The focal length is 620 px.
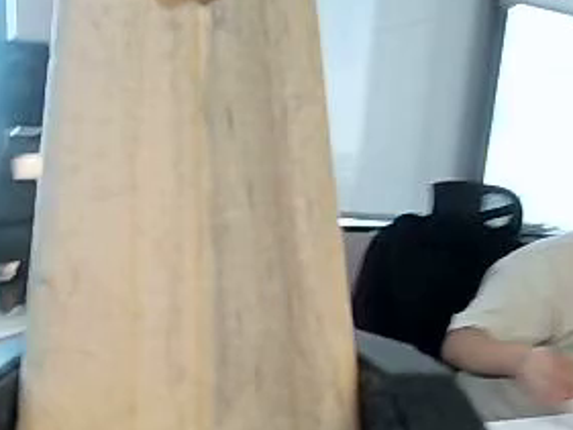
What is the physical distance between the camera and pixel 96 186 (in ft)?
0.264

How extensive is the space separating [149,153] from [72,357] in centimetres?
2.8

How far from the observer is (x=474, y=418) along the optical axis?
0.067 metres

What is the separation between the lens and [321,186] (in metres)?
0.087

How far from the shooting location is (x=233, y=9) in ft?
0.303

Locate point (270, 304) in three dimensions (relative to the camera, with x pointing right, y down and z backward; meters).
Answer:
(-0.002, 0.011, -0.077)

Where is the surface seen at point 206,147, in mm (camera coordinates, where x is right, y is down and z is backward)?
(-11, -9, -83)

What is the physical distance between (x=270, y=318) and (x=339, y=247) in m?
0.016

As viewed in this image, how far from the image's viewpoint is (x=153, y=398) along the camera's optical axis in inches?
2.71

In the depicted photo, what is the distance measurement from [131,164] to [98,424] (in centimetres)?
3.4

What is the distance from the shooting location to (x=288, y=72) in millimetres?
92

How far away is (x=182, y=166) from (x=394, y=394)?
0.039m

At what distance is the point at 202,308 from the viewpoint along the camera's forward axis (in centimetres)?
7.4

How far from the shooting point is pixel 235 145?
0.278ft

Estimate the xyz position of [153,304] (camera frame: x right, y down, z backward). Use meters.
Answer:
(-0.016, 0.011, -0.073)

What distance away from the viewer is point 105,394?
6.9 centimetres
